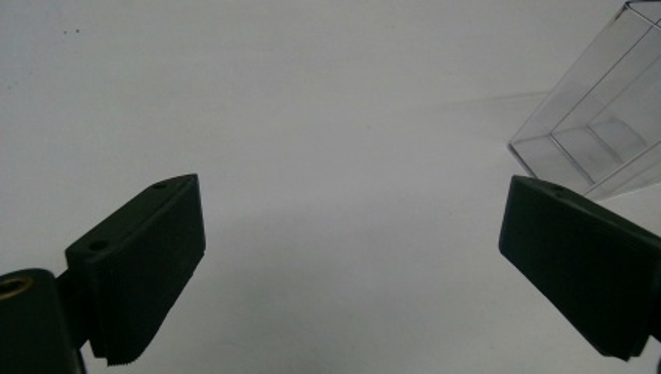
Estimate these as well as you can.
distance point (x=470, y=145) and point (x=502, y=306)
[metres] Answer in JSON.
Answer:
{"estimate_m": 0.110}
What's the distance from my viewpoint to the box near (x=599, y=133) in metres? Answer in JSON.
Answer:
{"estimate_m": 0.186}
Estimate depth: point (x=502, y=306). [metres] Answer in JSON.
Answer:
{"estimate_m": 0.175}
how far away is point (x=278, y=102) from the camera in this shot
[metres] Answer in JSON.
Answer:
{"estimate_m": 0.231}
